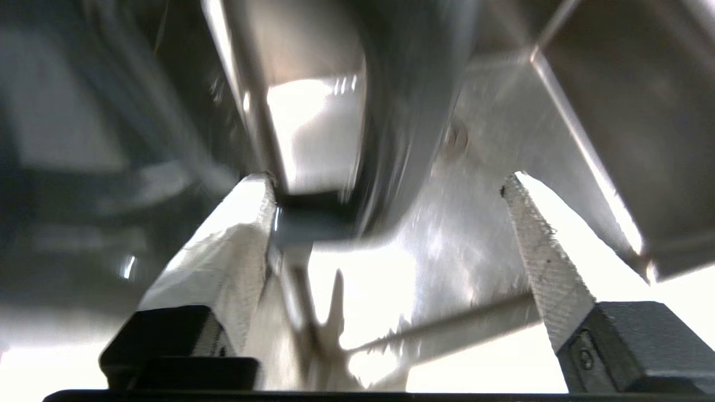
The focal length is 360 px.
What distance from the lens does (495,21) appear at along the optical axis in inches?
19.52

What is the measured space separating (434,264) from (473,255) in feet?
0.19

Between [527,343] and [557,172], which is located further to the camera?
[557,172]

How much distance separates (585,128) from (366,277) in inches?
16.28

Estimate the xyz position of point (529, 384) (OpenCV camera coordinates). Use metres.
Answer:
(0.107, 0.112, 0.225)

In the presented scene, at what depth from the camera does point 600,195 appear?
54.2 centimetres

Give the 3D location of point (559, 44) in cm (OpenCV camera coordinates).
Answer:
(31.7, -25.6, 56.6)

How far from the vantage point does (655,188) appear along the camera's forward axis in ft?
1.56

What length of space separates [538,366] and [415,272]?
24.8 centimetres

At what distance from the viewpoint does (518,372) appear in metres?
0.23

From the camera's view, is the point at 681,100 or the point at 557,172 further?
the point at 557,172

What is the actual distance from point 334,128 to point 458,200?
0.675ft

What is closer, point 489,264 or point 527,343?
point 527,343

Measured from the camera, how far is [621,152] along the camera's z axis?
20.05 inches

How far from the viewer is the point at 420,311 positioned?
17.90 inches

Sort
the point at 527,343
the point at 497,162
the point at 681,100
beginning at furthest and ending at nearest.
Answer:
the point at 497,162 → the point at 681,100 → the point at 527,343

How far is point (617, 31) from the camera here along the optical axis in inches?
18.91

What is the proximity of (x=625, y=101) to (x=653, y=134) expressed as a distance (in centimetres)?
5.9

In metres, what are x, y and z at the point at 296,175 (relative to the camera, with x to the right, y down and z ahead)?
(-0.083, -0.042, 0.485)

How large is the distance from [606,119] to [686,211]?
160mm

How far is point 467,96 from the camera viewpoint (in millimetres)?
581

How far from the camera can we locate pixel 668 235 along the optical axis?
0.47 m

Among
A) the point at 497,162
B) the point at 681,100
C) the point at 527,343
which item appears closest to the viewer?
the point at 527,343
